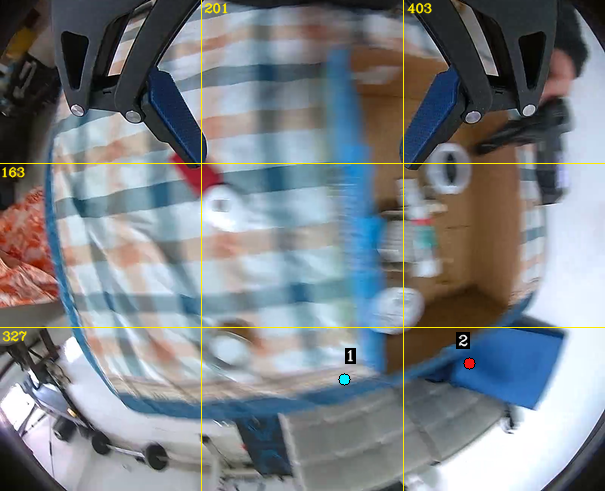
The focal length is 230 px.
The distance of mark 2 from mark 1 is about 690 mm.
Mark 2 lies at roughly 623 mm from the camera.
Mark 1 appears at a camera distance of 322 mm.
